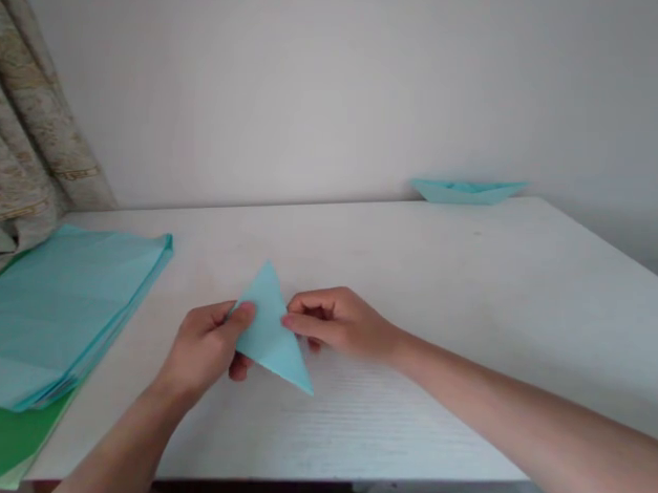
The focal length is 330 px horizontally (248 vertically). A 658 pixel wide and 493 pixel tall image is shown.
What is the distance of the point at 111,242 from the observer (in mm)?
475

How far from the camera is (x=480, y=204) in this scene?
25.78 inches

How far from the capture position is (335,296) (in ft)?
1.126

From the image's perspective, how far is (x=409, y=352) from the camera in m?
0.323

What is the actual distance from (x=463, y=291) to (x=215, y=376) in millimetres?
317

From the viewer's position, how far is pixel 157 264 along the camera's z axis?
1.489ft

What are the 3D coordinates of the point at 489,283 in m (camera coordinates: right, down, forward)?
(0.196, 0.054, 0.476)

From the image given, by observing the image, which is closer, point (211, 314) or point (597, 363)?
point (211, 314)

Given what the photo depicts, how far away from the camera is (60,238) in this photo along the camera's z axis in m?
0.474

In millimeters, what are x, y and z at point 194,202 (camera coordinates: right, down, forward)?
(-257, -106, 584)

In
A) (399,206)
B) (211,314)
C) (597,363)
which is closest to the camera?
(211,314)

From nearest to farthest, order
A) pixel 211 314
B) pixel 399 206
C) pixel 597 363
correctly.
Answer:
pixel 211 314 < pixel 597 363 < pixel 399 206

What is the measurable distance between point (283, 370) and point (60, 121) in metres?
0.496

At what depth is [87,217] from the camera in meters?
0.546

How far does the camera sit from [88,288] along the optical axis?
16.01 inches

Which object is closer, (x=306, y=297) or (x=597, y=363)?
(x=306, y=297)

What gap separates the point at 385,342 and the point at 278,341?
0.094 meters

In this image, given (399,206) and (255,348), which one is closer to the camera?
(255,348)

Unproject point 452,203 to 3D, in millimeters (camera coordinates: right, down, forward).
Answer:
(227, -113, 652)

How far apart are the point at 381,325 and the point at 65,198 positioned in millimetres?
585

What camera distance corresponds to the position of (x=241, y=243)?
0.515m

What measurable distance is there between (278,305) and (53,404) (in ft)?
0.789

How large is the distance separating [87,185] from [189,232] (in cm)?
21.2
